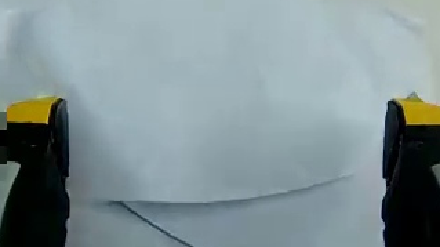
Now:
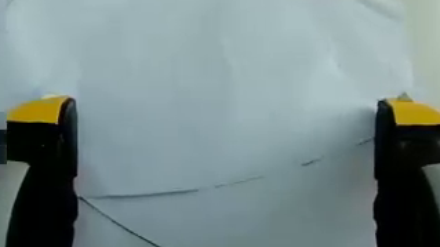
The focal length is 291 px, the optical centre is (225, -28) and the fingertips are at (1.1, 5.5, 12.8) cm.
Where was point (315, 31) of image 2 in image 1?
[344, 44]
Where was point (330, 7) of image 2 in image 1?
[360, 20]
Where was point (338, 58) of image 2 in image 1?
[364, 73]
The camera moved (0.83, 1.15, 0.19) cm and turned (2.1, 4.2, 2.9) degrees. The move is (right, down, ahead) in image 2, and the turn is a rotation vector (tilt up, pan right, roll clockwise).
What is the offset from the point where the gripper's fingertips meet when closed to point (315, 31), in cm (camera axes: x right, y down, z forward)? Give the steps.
Match in image 1: (344, 44)
Lens distortion: too large to triangulate
Estimated depth ≈ 16.8 cm
Right of the camera ≈ 5.5 cm
Down from the camera ≈ 3.5 cm
Offset = (right, down, depth) - fingertips = (5.5, 3.5, 16.8) - (1.1, 5.5, 12.8) = (4.4, -2.0, 4.0) cm
Would closing now pinch that exact spot? no
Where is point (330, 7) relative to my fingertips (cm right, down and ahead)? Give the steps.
Match in image 1: (360, 20)
Lens distortion: too large to triangulate
Estimated depth ≈ 19.5 cm
Right of the camera ≈ 7.4 cm
Down from the camera ≈ 2.5 cm
Offset = (right, down, depth) - fingertips = (7.4, 2.5, 19.5) - (1.1, 5.5, 12.8) = (6.3, -3.0, 6.7) cm
Would closing now pinch that exact spot? no
